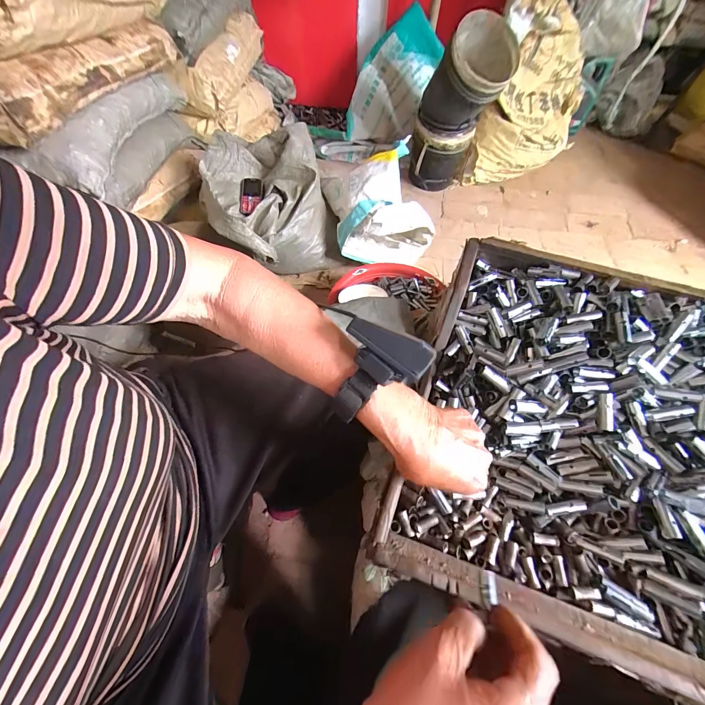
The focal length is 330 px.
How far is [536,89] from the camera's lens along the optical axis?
138.3cm

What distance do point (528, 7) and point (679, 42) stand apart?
2.845ft

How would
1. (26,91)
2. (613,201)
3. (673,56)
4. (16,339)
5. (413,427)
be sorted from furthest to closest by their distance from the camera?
(673,56)
(613,201)
(26,91)
(413,427)
(16,339)

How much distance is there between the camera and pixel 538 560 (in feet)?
1.069

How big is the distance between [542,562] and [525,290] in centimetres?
29.9

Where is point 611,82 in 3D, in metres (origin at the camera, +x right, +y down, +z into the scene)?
(1.283, -1.339, 1.610)

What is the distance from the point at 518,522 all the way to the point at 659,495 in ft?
0.423

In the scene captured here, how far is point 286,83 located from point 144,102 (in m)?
0.783

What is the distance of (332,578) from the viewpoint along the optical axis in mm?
674

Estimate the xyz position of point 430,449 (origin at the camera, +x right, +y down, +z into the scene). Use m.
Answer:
(0.065, 0.081, 0.273)

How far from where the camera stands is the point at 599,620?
0.294m

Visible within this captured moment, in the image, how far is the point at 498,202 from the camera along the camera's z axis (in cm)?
138.4

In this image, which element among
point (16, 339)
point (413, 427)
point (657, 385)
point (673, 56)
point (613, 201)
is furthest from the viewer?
point (673, 56)

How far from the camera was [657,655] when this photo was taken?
0.281 metres

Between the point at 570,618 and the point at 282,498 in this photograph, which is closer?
the point at 570,618

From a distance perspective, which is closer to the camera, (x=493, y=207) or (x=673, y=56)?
(x=493, y=207)

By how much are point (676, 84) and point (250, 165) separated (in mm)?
2168

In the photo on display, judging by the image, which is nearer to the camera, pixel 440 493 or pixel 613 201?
pixel 440 493

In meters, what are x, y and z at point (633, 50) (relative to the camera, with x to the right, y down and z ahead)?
(1.295, -1.395, 1.499)

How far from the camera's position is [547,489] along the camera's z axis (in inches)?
13.40

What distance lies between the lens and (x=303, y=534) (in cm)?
72.4

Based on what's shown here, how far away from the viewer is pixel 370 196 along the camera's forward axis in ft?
3.116

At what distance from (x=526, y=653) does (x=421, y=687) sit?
0.069 meters
